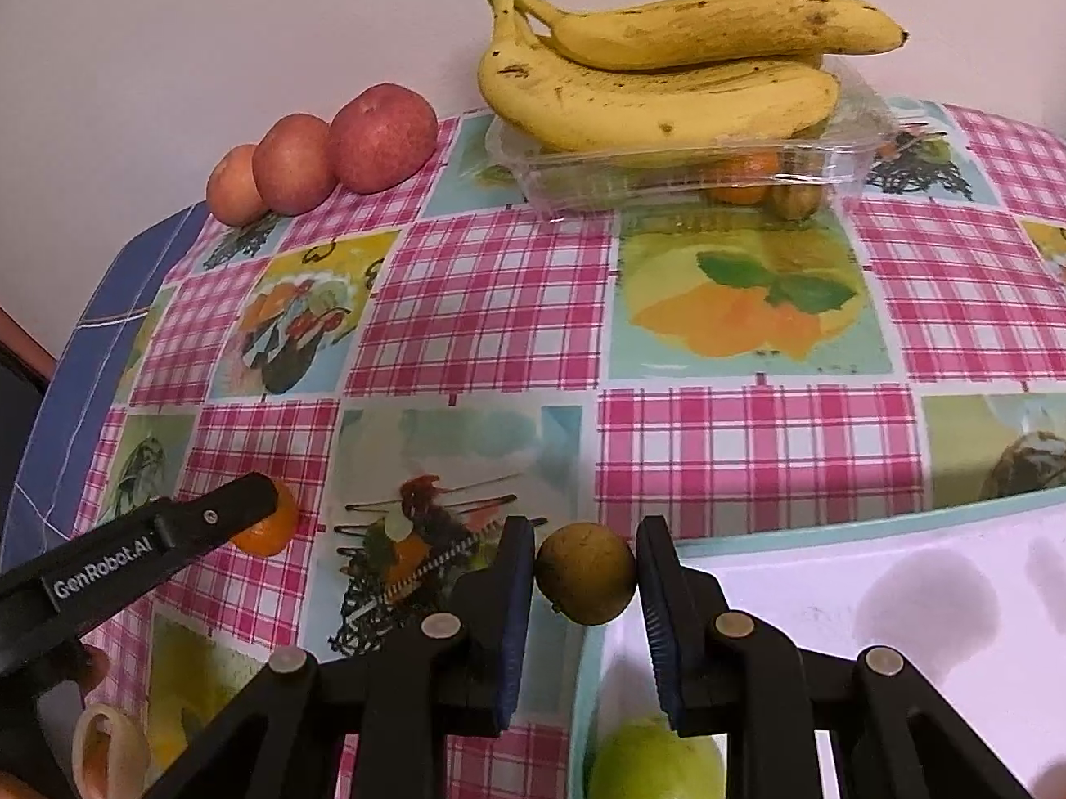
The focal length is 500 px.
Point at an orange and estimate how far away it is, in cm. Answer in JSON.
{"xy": [270, 536], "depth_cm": 17.1}
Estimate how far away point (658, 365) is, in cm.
18.9
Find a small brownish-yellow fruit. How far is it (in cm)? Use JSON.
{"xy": [583, 562], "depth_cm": 10.9}
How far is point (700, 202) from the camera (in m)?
0.217
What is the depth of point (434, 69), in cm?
30.6
